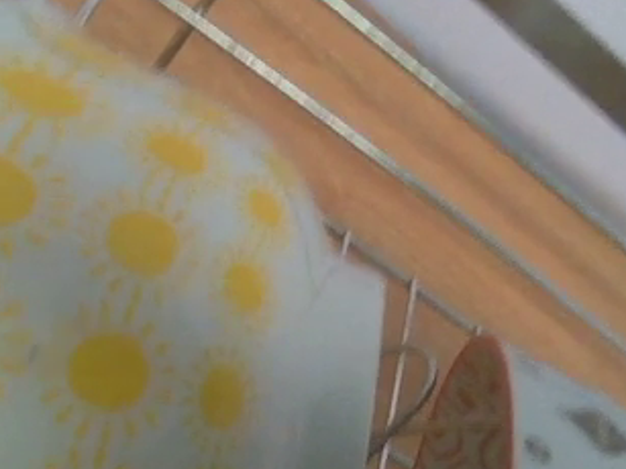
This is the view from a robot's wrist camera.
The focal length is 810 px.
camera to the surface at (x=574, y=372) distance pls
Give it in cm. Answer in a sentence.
The surface at (x=574, y=372) has a depth from the camera of 34.2 cm.
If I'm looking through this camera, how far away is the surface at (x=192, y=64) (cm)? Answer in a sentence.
The z-distance from the camera to the surface at (x=192, y=64) is 28.1 cm.
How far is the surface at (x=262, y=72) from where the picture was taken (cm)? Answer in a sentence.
Measured from the camera, the surface at (x=262, y=72) is 29.8 cm away.
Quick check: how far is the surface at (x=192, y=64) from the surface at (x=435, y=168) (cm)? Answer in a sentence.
The surface at (x=192, y=64) and the surface at (x=435, y=168) sit about 11.3 cm from each other.
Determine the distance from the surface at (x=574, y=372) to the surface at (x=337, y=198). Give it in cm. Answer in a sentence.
Between the surface at (x=574, y=372) and the surface at (x=337, y=198), the distance is 12.8 cm.
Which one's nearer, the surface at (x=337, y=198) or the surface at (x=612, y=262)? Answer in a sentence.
In the depth comparison of the surface at (x=337, y=198) and the surface at (x=612, y=262), the closer one is the surface at (x=337, y=198).
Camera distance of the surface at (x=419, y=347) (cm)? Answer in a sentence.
The surface at (x=419, y=347) is at a depth of 28.2 cm.
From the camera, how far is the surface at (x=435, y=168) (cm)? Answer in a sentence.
Along the camera's viewing axis, the surface at (x=435, y=168) is 33.8 cm out.
